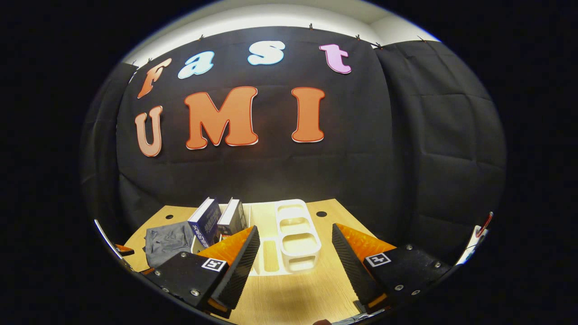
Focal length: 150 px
> is the camera less than 0.05 m away from the spot at pixel x=237, y=236
True or false?
False
> What's the 3D distance the spot at pixel x=321, y=139 to the spot at pixel x=237, y=236? Tell me briefly.
It comes to 0.607 m.
> What's the camera's distance to the spot at pixel x=233, y=266? Tell me briefly.
Roughly 0.066 m.
> Which of the spot at pixel x=235, y=110 and the spot at pixel x=288, y=152 is at the front, depth-wise? Tell me briefly.
The spot at pixel x=235, y=110 is closer.
> Could you estimate how far the spot at pixel x=357, y=125 is from the camera? Tell me briefly.
0.651 m or so.
> What distance separates the spot at pixel x=288, y=152 from the spot at pixel x=266, y=190? Tell me briefly.
About 0.237 m apart.
> What's the camera depth reading for the spot at pixel x=321, y=139? Tell me briefly.
0.647 m, roughly.
> What's the depth to the spot at pixel x=266, y=190? Tell me briefly.
It's roughly 0.698 m from the lens.
